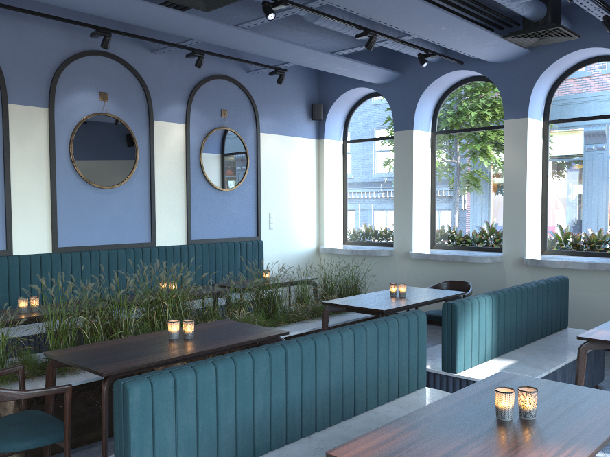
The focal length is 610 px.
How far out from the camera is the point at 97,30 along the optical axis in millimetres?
6148

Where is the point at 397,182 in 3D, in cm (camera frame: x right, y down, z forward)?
(131, -66, 867)

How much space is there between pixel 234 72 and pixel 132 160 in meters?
2.07

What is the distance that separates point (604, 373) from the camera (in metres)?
5.43

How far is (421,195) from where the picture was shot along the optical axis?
868cm

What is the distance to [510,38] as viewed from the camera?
22.0ft

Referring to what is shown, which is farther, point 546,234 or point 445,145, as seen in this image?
point 445,145

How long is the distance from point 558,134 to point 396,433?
6333 millimetres

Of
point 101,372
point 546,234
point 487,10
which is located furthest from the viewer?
point 546,234

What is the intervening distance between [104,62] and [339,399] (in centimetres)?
516

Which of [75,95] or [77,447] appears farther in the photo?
[75,95]

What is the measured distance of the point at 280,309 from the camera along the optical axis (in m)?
6.05

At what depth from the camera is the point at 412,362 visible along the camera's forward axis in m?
3.82

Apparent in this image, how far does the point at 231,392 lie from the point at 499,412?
3.75ft

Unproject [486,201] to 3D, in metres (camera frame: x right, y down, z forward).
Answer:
(2.46, -0.37, 8.32)

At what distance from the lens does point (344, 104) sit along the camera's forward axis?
960 cm

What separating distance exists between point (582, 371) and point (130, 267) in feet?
16.1

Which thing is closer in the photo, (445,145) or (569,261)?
(569,261)

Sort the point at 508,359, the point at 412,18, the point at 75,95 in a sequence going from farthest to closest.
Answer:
1. the point at 75,95
2. the point at 412,18
3. the point at 508,359

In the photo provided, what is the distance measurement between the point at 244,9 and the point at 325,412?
17.3 ft

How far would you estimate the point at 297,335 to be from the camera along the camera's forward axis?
5.67m

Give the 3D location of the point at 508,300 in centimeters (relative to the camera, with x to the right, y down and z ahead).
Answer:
(162, 58, 487)

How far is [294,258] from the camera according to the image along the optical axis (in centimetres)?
927
